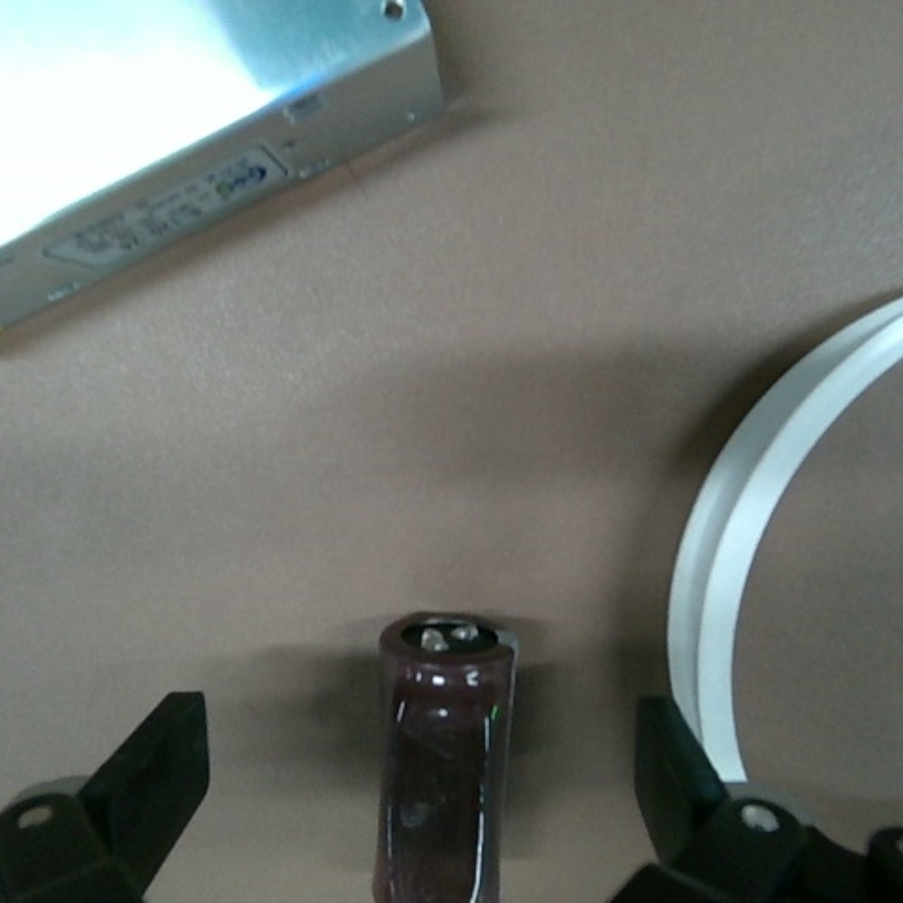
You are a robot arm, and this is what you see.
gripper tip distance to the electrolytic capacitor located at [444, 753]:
0.014 m
